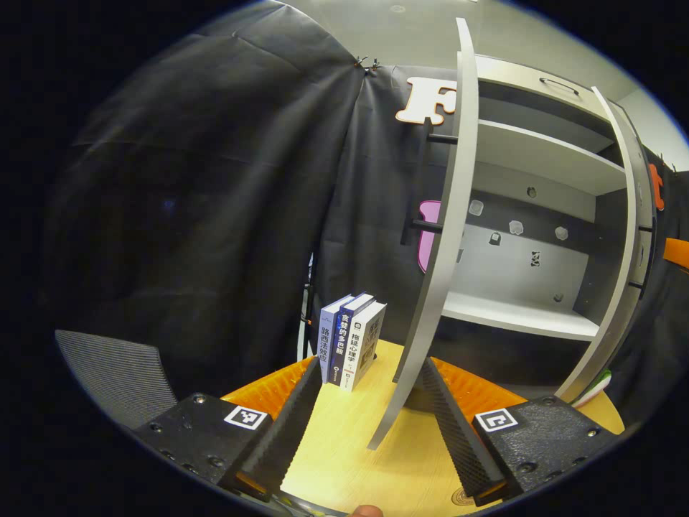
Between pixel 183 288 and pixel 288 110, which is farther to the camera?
pixel 288 110

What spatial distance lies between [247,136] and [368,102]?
58.2 centimetres

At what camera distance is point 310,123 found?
0.590m

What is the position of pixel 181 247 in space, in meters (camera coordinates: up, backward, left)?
(0.031, -0.436, 0.383)

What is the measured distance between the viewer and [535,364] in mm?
427

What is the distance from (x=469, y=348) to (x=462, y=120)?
2.097ft

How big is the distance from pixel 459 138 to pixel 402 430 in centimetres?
55.9

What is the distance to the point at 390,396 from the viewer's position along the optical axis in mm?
505

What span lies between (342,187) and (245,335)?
0.622m

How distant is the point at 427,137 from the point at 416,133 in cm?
68.0

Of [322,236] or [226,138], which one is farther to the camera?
[322,236]

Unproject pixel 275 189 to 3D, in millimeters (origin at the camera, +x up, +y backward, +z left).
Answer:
(207, -576, 191)

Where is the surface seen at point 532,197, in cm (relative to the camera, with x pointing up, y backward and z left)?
(21.2, -48.3, -53.8)

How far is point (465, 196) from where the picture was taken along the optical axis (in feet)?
0.444

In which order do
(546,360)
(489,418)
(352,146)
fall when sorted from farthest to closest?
1. (352,146)
2. (546,360)
3. (489,418)

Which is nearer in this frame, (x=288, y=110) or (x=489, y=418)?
(x=489, y=418)

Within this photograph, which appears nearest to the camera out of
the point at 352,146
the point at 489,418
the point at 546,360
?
the point at 489,418

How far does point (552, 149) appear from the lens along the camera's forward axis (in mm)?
296

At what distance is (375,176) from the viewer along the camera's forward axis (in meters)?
0.775

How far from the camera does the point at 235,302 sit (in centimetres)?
56.2

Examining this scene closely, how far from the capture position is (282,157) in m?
0.558

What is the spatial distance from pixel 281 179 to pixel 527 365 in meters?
0.929

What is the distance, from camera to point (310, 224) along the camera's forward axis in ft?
2.330
